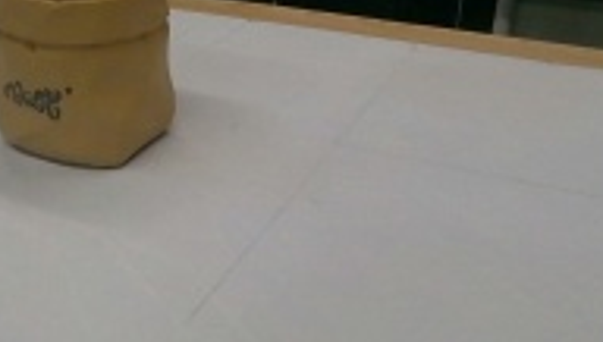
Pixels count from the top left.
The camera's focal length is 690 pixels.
Which is closer: the spot at pixel (381, 29), the spot at pixel (554, 152)?
spot at pixel (554, 152)
Which is closer: the spot at pixel (381, 130), the spot at pixel (356, 192)?
spot at pixel (356, 192)
Which is closer: the spot at pixel (466, 95), the spot at pixel (497, 26)?
spot at pixel (466, 95)
How far away does the spot at pixel (240, 142) sit from the point where this was shot? Report lengths in inches. Digits only.
12.7
Using depth, how far is the spot at pixel (497, 26) from the spot at pixel (356, 192)? Report lengths in inches. Digits only.
58.6
